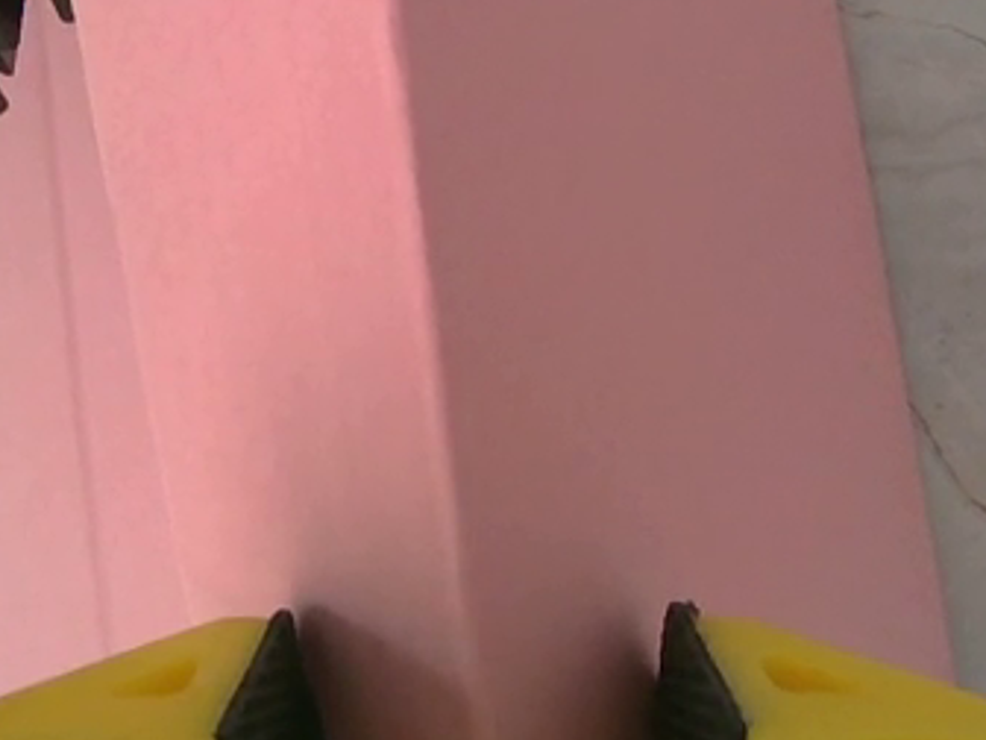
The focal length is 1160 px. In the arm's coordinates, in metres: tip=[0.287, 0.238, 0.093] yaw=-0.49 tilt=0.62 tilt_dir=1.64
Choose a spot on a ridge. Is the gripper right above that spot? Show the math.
Ridge: at (421, 124)
Where the gripper would land: (483, 679)
Error right in the picture ≈ 0.002 m
Error up in the picture ≈ 0.043 m
Picture right, in the arm's axes = (cos(yaw), sin(yaw)) = (cos(-0.49), sin(-0.49)) = (0.882, -0.471)
Picture up, in the arm's axes = (-sin(yaw), cos(yaw)) = (0.471, 0.882)
Move = error right × picture right + error up × picture up = 0.002 × (0.882, -0.471) + 0.043 × (0.471, 0.882) = (0.022, 0.037) m
Goal = tip + move = (0.287, 0.238) + (0.022, 0.037) = (0.309, 0.275) m
Length of the move = √(0.022² + 0.037²) = 0.043 m
Lined up (within 0.02 m)? 0.043 ≥ 0.02, so no
